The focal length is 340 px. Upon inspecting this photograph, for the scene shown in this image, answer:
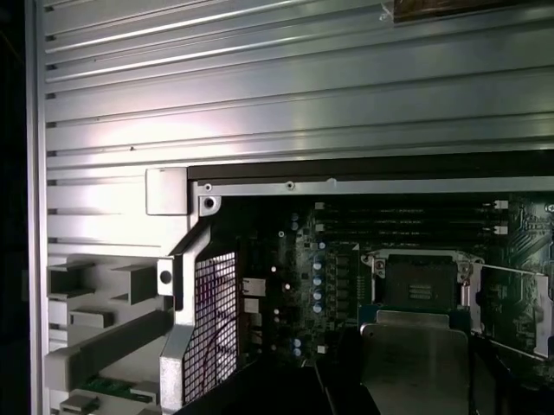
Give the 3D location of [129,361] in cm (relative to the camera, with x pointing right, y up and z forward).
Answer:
(-16.2, -16.4, 37.7)

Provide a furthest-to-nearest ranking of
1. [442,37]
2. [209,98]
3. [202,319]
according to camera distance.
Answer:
1. [209,98]
2. [442,37]
3. [202,319]

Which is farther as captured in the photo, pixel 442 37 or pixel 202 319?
pixel 442 37

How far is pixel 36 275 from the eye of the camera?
16.40 inches

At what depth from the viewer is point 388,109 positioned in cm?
29.9

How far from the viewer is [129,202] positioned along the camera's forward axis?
1.263 ft

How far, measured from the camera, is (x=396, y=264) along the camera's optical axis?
276 mm

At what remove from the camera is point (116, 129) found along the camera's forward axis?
390 mm

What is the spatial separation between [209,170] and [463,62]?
230 mm

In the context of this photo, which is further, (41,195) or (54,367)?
(41,195)

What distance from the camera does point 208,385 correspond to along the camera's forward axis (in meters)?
0.234

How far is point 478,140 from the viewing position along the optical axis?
27.2 cm

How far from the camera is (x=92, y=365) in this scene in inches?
10.58

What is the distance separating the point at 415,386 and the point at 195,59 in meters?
0.354

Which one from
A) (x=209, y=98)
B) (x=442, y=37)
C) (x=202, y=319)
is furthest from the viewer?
(x=209, y=98)

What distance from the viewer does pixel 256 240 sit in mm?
314

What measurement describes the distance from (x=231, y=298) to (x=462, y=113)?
9.50 inches

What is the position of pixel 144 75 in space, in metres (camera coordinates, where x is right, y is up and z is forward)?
(-0.145, 0.154, 0.379)

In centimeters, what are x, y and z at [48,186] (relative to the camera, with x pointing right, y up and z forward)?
(-27.9, 3.4, 41.9)

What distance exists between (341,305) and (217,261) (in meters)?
0.114

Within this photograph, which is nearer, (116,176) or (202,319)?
(202,319)

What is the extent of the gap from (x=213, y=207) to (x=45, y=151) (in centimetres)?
34.4

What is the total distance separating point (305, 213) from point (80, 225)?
278 millimetres
